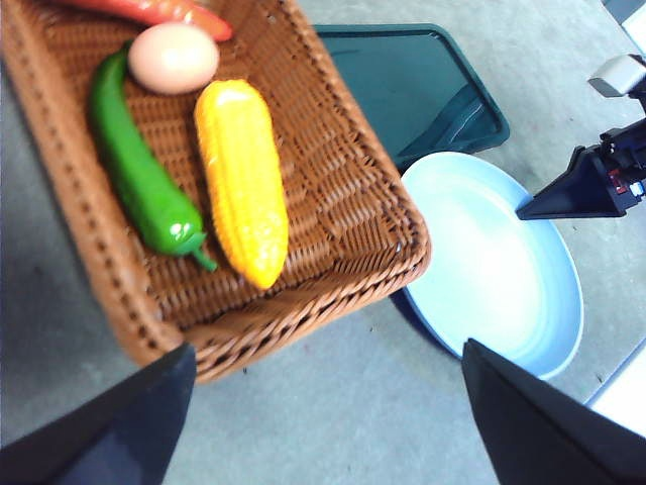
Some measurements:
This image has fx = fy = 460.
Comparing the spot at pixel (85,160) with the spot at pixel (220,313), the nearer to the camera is the spot at pixel (85,160).
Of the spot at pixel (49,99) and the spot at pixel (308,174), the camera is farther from the spot at pixel (308,174).
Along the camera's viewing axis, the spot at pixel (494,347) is 0.369m out.
